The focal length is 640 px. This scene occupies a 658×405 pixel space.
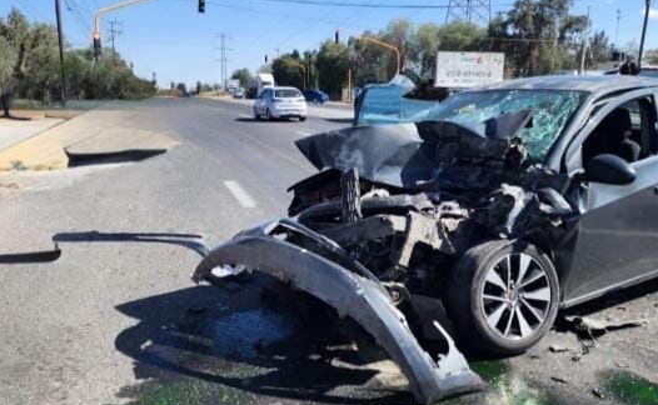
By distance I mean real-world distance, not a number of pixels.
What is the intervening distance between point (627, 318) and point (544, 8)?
2604 inches

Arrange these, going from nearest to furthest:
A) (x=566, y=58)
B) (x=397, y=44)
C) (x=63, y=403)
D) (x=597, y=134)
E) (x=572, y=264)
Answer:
(x=63, y=403), (x=572, y=264), (x=597, y=134), (x=566, y=58), (x=397, y=44)

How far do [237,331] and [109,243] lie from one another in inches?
116

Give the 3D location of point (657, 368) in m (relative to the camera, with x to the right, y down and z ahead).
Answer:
(1.94, 0.98, 3.86)

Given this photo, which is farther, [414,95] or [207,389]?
[414,95]

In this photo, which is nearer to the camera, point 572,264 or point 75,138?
point 572,264

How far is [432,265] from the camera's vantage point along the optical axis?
391 cm

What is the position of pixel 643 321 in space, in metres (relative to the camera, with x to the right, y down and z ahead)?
(2.17, 0.83, 4.51)

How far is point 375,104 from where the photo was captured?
1268 centimetres

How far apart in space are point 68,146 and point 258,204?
955cm

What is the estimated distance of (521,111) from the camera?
176 inches

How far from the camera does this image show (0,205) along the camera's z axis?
9.08 metres

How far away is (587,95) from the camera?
450 cm

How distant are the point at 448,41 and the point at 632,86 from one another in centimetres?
7149

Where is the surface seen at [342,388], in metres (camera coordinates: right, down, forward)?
(0.07, 1.02, 3.55)

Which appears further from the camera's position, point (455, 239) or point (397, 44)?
point (397, 44)

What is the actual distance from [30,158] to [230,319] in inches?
484

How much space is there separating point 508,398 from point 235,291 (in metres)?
2.22

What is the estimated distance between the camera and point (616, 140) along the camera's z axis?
15.9 ft

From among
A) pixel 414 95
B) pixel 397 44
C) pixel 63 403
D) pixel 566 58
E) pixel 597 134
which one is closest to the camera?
pixel 63 403

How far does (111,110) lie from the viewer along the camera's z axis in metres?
38.0

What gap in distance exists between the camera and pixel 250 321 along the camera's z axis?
446 cm

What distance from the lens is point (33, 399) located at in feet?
11.3
